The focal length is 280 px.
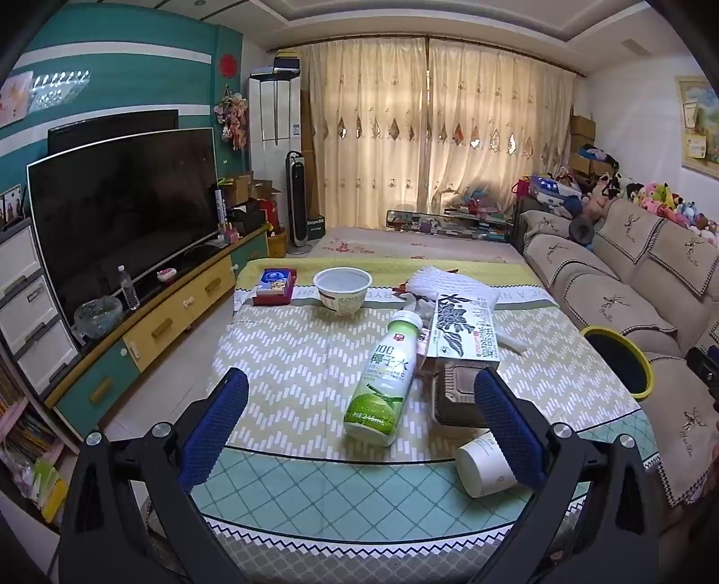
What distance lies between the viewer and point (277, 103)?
201.0 centimetres

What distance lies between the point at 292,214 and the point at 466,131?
6.339 feet

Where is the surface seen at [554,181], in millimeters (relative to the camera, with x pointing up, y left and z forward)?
(988, -1701, 1787)

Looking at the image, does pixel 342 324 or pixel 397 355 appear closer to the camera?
pixel 397 355

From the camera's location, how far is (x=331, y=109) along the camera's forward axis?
7.820ft

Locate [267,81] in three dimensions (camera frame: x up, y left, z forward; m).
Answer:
(1.954, 0.821, 1.861)

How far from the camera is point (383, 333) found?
40.1cm

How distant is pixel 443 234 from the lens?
8.111ft

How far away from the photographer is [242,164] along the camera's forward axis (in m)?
2.286

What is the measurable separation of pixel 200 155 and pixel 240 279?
5.337ft

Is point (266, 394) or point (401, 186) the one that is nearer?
point (266, 394)

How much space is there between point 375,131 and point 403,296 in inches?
103.66

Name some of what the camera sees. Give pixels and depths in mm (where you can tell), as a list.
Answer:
- white bowl (342, 287)
- television (120, 215)
- dark plastic clamshell box (454, 399): 215 mm
- paper cup (482, 464): 174 mm
- living-room table (287, 360): 349 mm
- printed carton (462, 332): 292 mm

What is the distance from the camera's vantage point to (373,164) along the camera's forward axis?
8.698 ft

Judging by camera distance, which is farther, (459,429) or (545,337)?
(545,337)

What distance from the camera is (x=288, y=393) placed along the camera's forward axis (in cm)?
30.1

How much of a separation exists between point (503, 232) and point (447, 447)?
2612mm

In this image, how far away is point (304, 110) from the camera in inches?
91.28
